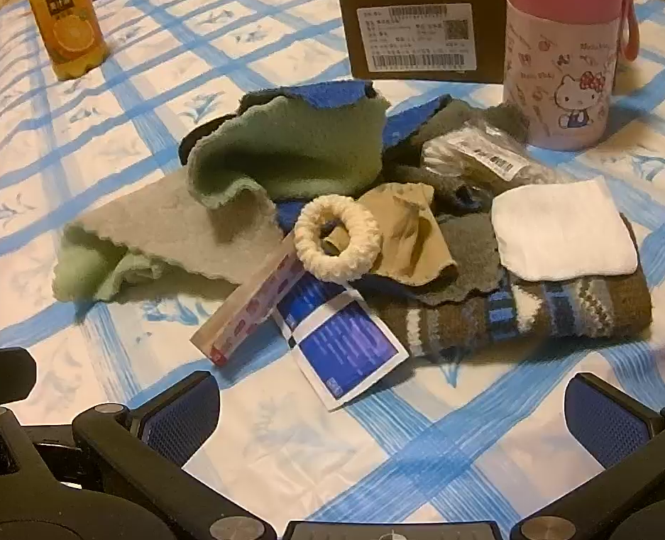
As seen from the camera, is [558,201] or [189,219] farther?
[189,219]

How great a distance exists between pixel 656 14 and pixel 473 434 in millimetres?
579

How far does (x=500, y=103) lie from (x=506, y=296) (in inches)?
8.11

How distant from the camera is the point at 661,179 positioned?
0.326 m

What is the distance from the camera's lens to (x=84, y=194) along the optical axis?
44.0 centimetres

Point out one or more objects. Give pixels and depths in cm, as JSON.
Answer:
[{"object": "green-grey cloth", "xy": [279, 155], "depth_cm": 31.7}, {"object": "striped knit sock", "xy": [527, 313], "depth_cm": 24.4}, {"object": "cream scrunchie", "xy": [337, 238], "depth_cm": 28.0}, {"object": "white folded cloth", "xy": [563, 226], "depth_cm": 27.4}, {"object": "blue cloth", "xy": [337, 96], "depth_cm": 29.0}, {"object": "pink-lidded Hello Kitty cup", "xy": [563, 50], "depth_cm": 31.0}]

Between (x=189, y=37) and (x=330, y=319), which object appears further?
(x=189, y=37)

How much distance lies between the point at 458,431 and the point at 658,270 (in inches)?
6.30

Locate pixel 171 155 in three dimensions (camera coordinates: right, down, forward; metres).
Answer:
(-0.145, -0.100, 0.451)

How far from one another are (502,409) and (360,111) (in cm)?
18.0

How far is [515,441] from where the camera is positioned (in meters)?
0.226

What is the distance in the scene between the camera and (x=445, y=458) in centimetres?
22.9

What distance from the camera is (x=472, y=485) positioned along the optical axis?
220mm

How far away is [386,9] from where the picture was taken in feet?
1.368

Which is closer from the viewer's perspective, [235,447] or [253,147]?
[235,447]

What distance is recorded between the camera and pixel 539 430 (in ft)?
0.745

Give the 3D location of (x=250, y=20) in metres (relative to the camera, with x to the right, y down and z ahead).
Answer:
(-0.116, -0.329, 0.647)

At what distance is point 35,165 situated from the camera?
0.498 meters
